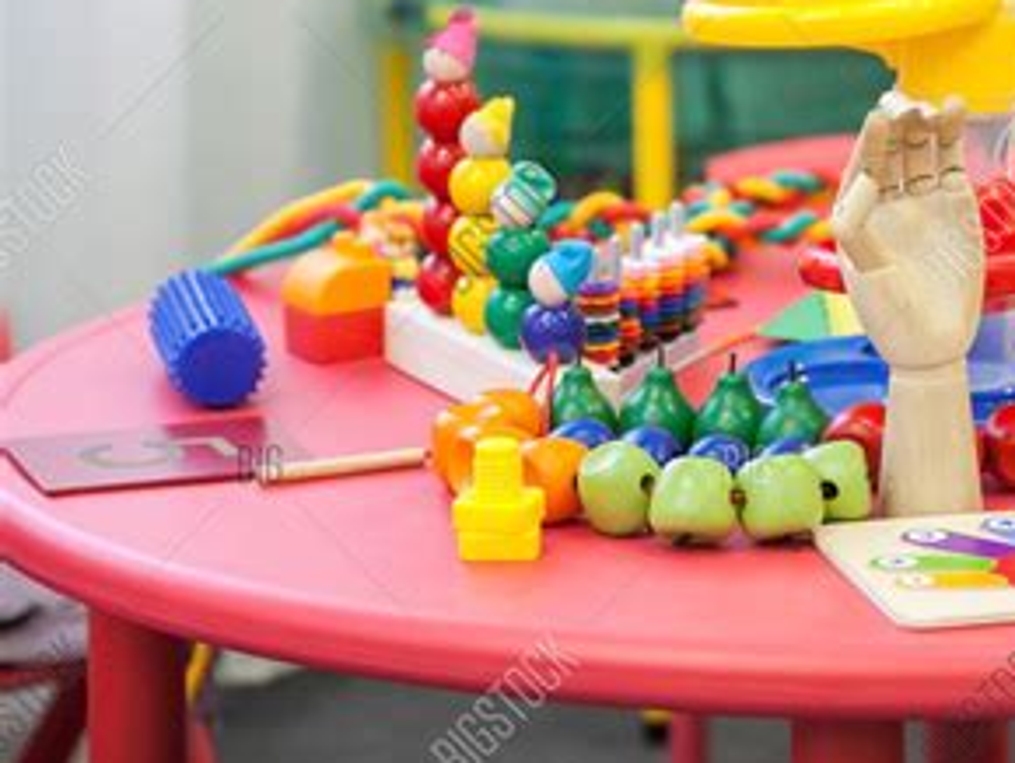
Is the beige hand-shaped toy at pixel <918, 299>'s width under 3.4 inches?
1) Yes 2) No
1) Yes
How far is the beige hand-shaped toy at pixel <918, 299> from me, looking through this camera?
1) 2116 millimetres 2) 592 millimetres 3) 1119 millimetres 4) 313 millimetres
1) 2116 millimetres
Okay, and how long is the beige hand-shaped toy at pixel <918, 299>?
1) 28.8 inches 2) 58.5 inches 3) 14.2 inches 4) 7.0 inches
4) 7.0 inches
